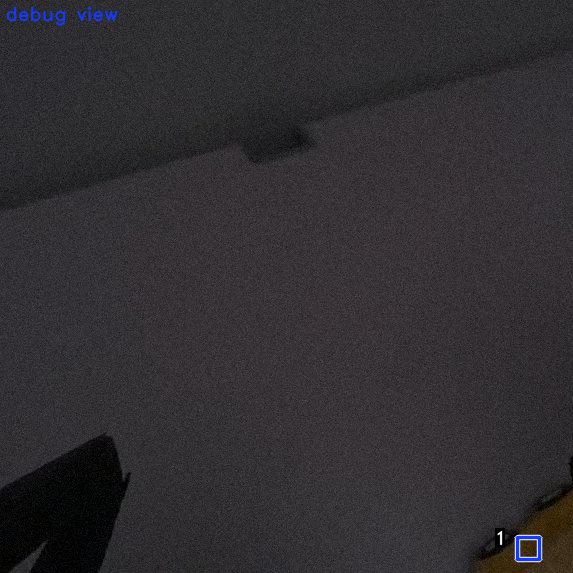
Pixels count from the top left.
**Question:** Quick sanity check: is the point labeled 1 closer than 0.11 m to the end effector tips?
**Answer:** No.

